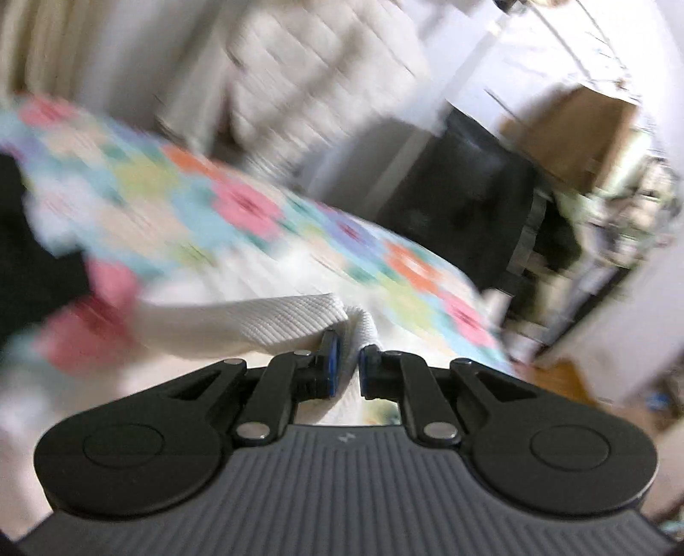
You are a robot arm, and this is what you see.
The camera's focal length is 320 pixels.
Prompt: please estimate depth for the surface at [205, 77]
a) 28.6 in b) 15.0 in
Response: a

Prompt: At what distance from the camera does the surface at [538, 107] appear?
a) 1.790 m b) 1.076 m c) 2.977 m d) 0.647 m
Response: b

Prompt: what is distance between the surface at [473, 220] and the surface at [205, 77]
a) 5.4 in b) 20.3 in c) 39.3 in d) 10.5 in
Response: c

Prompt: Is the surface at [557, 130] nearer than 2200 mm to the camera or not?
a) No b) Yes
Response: b

